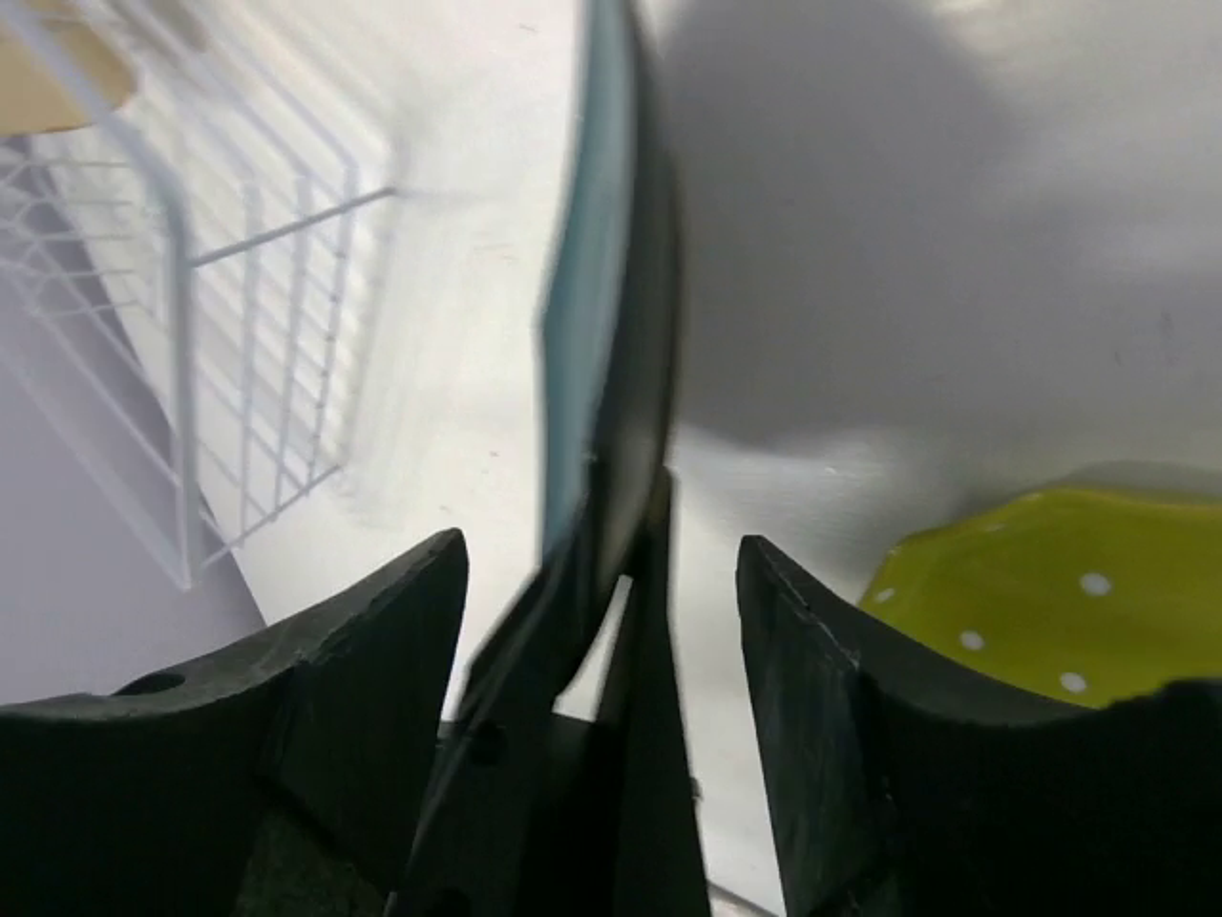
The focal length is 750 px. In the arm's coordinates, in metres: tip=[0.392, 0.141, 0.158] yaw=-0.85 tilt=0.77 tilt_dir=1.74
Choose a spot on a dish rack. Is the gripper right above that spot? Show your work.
Dish rack: pixel (226, 253)
Spot straight below the gripper: (886, 353)
Offset right in the picture ≈ -0.235 m
Offset up in the picture ≈ 0.016 m
Picture right, in the arm's axes = (cos(yaw), sin(yaw)) = (cos(-0.85), sin(-0.85)) = (0.660, -0.751)
Picture up, in the arm's axes = (-sin(yaw), cos(yaw)) = (0.751, 0.660)
Move = offset right · picture right + offset up · picture up = -0.235 · (0.660, -0.751) + 0.016 · (0.751, 0.660) = (-0.143, 0.187) m
Target = tip + move = (0.392, 0.141) + (-0.143, 0.187) = (0.249, 0.328) m
Distance to move = √((-0.143)² + 0.187²) = 0.235 m
Lined up (within 0.02 m)? 0.235 ≥ 0.02, so no
